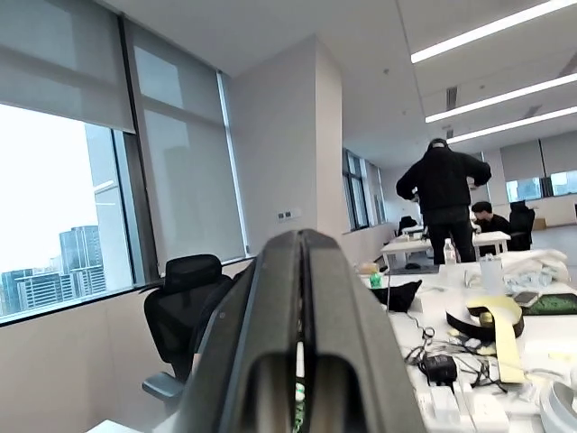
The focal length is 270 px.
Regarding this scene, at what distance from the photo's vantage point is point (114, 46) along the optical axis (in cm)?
201.9

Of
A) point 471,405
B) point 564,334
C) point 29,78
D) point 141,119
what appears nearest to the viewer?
point 471,405

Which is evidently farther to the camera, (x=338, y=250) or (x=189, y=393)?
(x=338, y=250)

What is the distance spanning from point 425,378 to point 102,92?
2471 mm

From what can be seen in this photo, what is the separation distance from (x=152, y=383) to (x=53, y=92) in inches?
71.95

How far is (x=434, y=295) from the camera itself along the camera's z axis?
4.302ft

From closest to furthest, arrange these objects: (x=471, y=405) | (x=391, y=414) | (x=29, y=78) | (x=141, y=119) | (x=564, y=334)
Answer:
(x=391, y=414)
(x=471, y=405)
(x=564, y=334)
(x=29, y=78)
(x=141, y=119)

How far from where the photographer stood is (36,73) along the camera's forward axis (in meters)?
1.60

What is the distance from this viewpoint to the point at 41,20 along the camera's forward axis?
64.36 inches

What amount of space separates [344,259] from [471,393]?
0.64m

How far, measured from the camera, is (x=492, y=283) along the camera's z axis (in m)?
1.20

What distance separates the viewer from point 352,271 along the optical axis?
7.3cm

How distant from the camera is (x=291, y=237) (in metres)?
0.08

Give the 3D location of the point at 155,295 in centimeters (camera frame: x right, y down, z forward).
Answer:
(-66.8, 32.3, 132.0)

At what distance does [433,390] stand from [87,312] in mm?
1707

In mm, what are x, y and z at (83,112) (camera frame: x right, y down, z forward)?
(-1395, -768, 1810)

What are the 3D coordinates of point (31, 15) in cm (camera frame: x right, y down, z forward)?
(-158.8, -128.3, 158.5)

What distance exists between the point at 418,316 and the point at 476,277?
468mm

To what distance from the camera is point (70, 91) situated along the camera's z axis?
1.75m

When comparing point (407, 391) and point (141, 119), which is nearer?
point (407, 391)

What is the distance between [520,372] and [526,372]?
2.5 centimetres

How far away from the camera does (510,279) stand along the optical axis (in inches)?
48.93

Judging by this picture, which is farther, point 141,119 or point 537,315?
point 141,119
